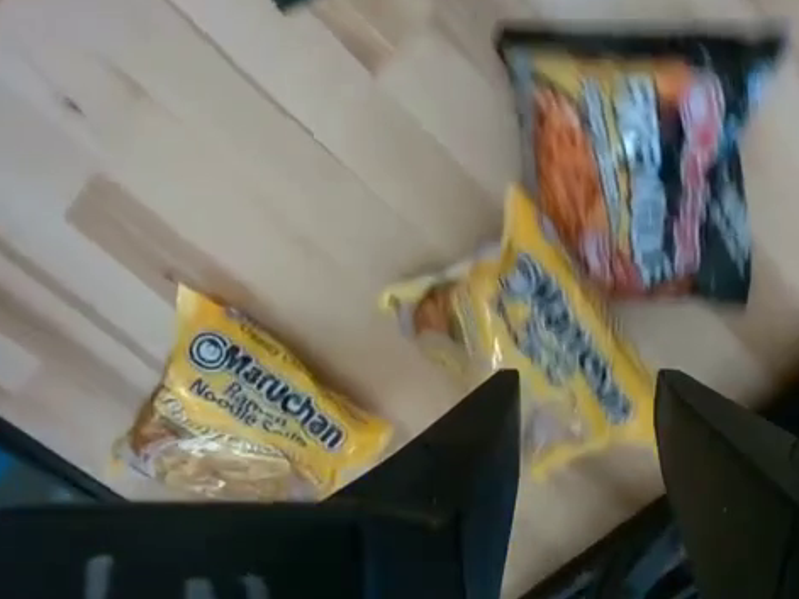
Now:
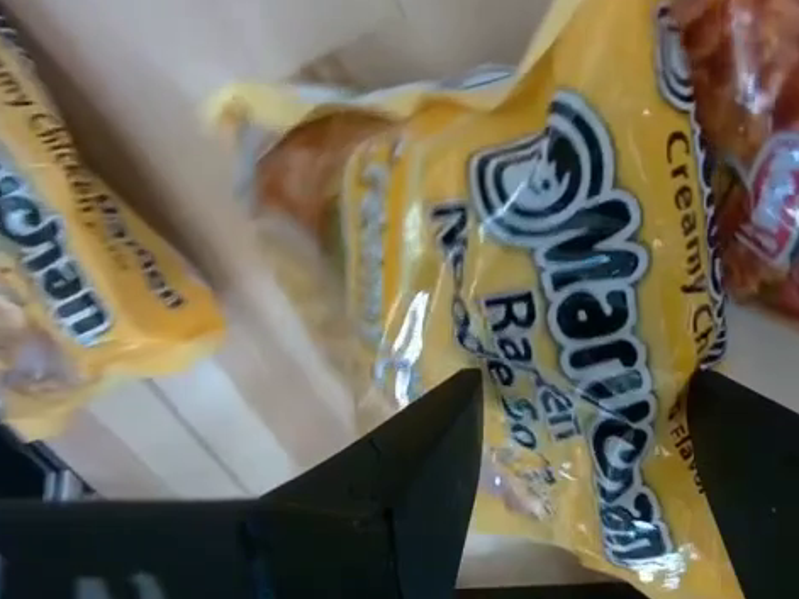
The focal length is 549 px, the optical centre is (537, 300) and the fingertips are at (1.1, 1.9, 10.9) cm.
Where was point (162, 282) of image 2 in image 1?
[353, 415]
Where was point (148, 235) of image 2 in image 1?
[338, 397]
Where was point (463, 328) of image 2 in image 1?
[516, 340]
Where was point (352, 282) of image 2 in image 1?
[468, 345]
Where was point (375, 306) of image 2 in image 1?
[480, 349]
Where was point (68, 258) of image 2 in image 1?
[318, 413]
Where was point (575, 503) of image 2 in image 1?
[589, 405]
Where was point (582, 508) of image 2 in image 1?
[592, 406]
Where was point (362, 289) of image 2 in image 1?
[472, 345]
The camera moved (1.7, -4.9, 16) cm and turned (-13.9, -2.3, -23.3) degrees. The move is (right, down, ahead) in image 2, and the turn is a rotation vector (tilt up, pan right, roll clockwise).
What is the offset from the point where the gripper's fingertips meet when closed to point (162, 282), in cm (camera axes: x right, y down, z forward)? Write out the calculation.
Match in image 1: (353, 415)
Lens distortion: small
With the camera's turn undone = (353, 415) rotated by (13.9, 2.3, 23.3) degrees = (374, 207)
Parallax in x = 374 − 162 = 212 px
Pixels from centre = 374 − 537 = -163 px
Depth = (focal length × move right − pixels from centre × move ahead) ÷ parallax = (549 × 1.7 − (-163) × 16) ÷ 212 = (933.3 − (-2608)) ÷ 212 = 3541.3 ÷ 212 = 16.7 cm
Right of the camera ≈ -11.6 cm
Down from the camera ≈ -0.6 cm
Offset = (right, down, depth) − fingertips = (-11.6, -0.6, 16.7) − (1.1, 1.9, 10.9) = (-12.7, -2.5, 5.8) cm
Is that point where the fingertips would close? no
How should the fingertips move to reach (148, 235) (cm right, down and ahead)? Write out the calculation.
Match in image 1: (338, 397)
Lens distortion: small
With the camera's turn undone = (338, 397) rotated by (13.9, 2.3, 23.3) degrees = (366, 185)
Parallax in x = 366 − 148 = 218 px
Pixels from centre = 366 − 537 = -171 px
Depth = (focal length × move right − pixels from centre × move ahead) ÷ parallax = (549 × 1.7 − (-171) × 16) ÷ 218 = (933.3 − (-2736)) ÷ 218 = 3669.3 ÷ 218 = 16.8 cm
Right of the camera ≈ -12.1 cm
Down from the camera ≈ -2.0 cm
Offset = (right, down, depth) − fingertips = (-12.1, -2.0, 16.8) − (1.1, 1.9, 10.9) = (-13.2, -3.9, 5.9) cm
Is that point where the fingertips would close? no
